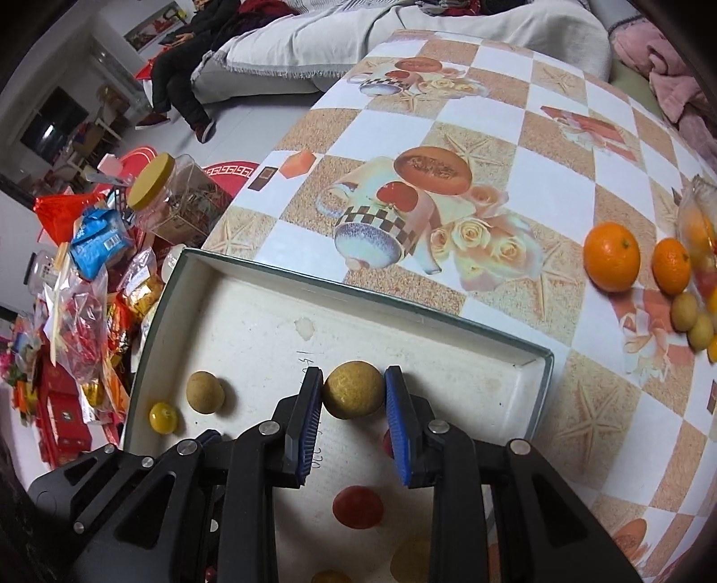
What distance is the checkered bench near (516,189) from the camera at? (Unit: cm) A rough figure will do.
14 cm.
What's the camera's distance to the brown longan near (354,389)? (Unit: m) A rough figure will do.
0.11 m.
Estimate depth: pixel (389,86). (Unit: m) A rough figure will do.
0.20 m.
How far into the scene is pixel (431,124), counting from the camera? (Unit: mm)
173 mm.
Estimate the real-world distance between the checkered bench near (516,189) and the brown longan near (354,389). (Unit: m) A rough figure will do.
0.15 m.
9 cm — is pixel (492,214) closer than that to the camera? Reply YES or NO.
NO.
